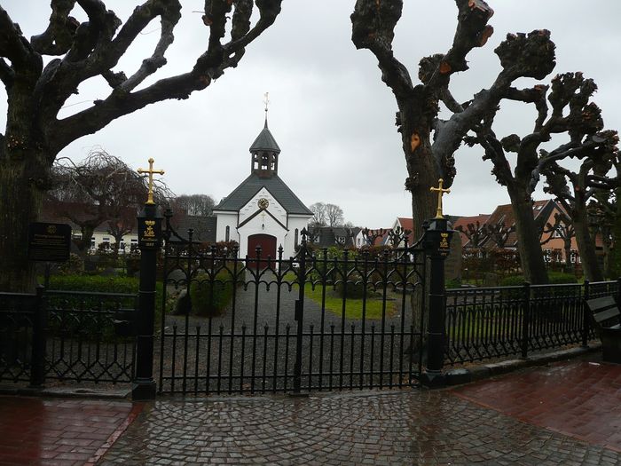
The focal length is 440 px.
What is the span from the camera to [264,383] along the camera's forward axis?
5648mm

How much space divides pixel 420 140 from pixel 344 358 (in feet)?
12.8

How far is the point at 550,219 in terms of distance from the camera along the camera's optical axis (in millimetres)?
47969

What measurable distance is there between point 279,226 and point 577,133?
2958 centimetres

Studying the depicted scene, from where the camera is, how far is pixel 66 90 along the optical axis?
6.27 metres

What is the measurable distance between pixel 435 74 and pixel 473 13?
0.99 m

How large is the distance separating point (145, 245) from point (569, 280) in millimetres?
14300

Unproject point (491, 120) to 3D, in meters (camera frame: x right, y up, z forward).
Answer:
(4.63, 2.88, 11.30)

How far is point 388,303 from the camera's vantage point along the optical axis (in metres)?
15.2

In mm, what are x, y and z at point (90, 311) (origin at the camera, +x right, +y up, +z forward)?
(-2606, -937, 5254)

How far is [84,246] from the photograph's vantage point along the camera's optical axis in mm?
16344

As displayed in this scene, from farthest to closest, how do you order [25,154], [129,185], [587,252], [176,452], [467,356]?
1. [129,185]
2. [587,252]
3. [467,356]
4. [25,154]
5. [176,452]

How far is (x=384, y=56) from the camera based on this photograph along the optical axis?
6.89 metres

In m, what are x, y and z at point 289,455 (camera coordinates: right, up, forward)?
(-0.18, -1.95, 3.88)

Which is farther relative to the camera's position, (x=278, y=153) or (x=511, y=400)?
(x=278, y=153)

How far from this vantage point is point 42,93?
6.10 m

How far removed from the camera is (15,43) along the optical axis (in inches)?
219

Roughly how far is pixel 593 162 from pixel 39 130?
45.7 ft

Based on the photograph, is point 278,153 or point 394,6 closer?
point 394,6

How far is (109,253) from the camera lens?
2453 centimetres

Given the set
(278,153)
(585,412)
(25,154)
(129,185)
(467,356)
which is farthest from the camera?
(278,153)

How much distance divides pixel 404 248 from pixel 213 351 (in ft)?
13.9
